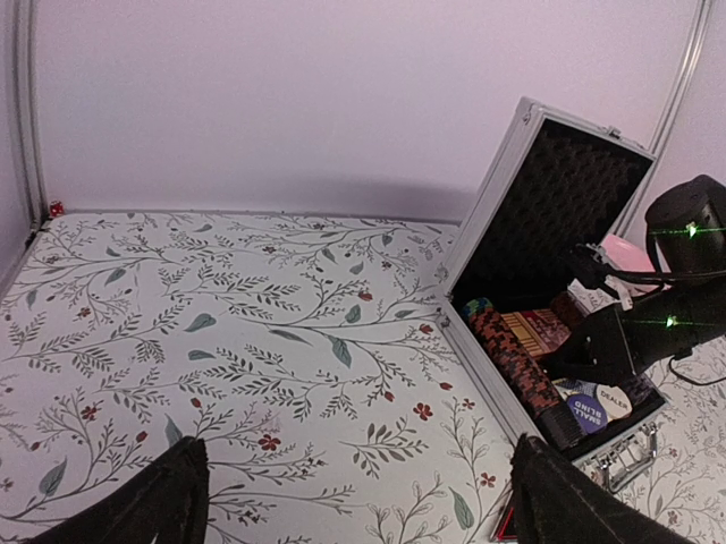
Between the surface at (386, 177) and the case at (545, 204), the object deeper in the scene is the surface at (386, 177).
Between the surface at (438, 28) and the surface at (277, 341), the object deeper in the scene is the surface at (438, 28).
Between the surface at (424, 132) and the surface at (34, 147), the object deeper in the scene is the surface at (424, 132).
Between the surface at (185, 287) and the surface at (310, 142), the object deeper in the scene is the surface at (310, 142).
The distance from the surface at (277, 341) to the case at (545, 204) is 284 millimetres.
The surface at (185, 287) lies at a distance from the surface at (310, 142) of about 267 millimetres.
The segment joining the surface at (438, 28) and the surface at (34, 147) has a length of 574 millimetres.
